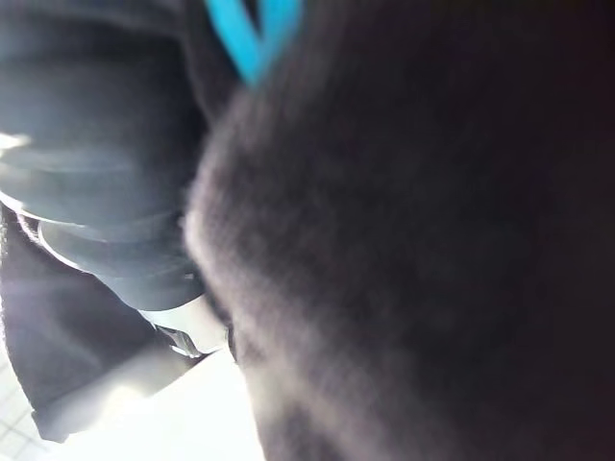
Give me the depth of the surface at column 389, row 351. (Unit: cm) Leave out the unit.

5.1

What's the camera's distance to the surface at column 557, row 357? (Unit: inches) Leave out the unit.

1.0

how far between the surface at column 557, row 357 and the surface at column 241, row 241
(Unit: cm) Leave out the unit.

3.8

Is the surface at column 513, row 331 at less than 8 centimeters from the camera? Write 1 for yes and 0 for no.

1

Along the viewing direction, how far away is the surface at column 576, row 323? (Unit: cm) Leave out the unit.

2.5

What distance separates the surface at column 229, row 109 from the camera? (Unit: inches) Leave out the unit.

1.7

